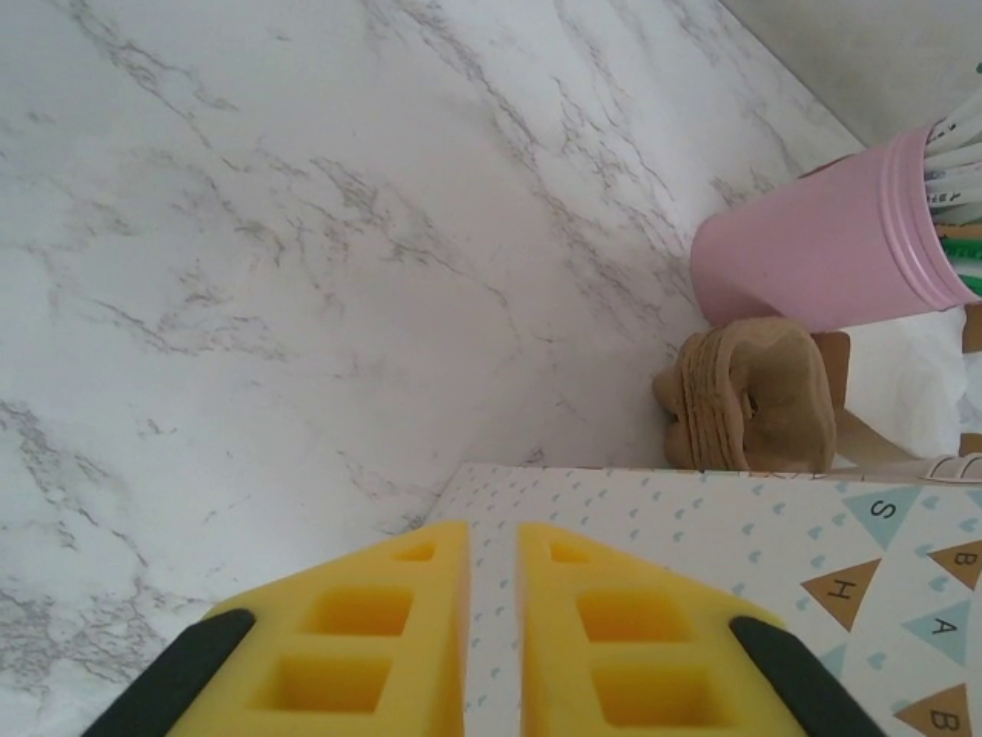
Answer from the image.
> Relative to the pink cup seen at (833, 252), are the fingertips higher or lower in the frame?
In the frame, the fingertips appear lower than the pink cup seen at (833, 252).
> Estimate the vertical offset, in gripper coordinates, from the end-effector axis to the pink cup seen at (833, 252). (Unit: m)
It's 0.040 m down in the gripper's frame.
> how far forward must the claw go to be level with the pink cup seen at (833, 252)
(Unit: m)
0.276 m more.
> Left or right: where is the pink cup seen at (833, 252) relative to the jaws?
Hmm, right.
